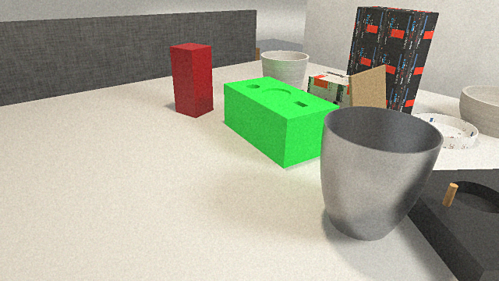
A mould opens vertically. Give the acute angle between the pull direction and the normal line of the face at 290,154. approximately 90 degrees
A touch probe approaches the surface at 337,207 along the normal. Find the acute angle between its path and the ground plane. approximately 13 degrees
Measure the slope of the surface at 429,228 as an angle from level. approximately 90 degrees
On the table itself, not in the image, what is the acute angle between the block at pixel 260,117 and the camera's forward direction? approximately 33 degrees
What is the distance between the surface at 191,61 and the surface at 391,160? approximately 33 cm
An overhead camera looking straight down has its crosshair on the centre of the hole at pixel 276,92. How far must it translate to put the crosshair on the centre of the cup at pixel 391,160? approximately 19 cm
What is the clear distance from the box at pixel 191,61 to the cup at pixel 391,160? approximately 26 cm
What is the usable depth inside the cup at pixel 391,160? approximately 9 cm
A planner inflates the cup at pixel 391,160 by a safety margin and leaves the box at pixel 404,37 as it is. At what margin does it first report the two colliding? approximately 19 cm
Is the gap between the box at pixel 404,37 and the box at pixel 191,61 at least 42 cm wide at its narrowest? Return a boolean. false
